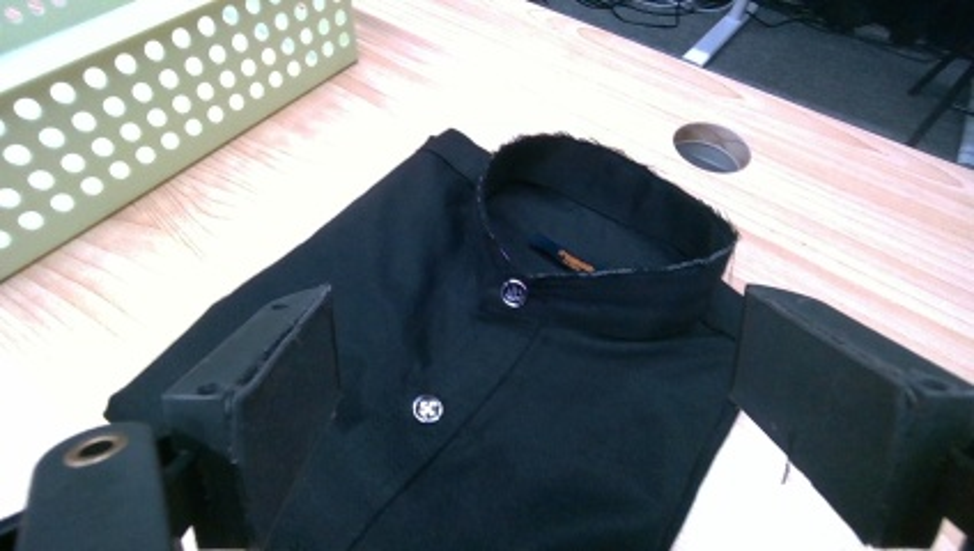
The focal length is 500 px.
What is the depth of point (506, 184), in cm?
27.4
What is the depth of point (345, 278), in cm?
21.8
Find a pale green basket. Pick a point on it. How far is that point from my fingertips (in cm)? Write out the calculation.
Where the fingertips would meet: at (525, 314), depth ~ 11.2 cm
Pale green basket: at (113, 120), depth ~ 24.4 cm
Forward = object depth - fingertip depth = 24.4 - 11.2 = 13.2 cm
Right of the fingertips ~ -19.2 cm
Down from the fingertips ~ -8.6 cm
Distance = sqrt(forward**2 + right**2 + down**2) = sqrt(13.2**2 + (-19.2)**2 + (-8.6)**2) = 24.8 cm
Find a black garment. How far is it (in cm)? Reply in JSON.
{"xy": [570, 361], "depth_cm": 20.0}
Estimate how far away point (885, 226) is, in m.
0.293
